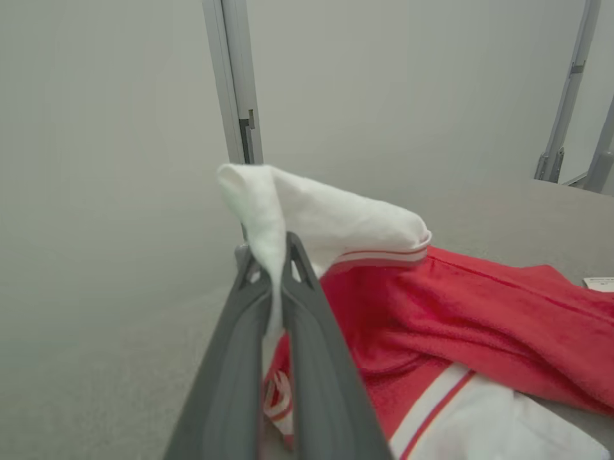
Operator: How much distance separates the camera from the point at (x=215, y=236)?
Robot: 23.6 inches
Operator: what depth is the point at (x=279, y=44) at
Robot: 20.1 inches
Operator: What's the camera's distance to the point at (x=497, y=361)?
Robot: 8.1 inches
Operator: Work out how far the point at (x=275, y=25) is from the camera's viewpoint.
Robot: 19.6 inches
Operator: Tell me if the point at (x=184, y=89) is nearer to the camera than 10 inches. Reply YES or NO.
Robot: NO
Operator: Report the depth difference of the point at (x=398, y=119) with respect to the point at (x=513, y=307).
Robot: 18.8 inches
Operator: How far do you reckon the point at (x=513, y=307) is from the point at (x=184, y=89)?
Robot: 19.0 inches
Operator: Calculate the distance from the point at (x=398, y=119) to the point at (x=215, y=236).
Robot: 18.5 inches
